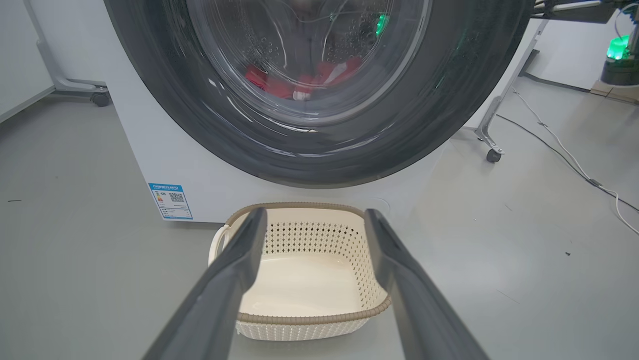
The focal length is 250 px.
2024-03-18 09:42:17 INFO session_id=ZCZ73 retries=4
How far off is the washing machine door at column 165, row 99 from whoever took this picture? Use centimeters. 33.5 centimeters
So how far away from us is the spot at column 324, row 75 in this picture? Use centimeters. 40.9 centimeters
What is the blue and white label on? The front of the washing machine
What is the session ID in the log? The session ID is ZCZ73.
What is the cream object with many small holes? It is a plastic basket.
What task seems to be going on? The robot seems to be doing laundry, handling a basket at a washing machine.
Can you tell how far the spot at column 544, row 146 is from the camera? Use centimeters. 120.3 centimeters
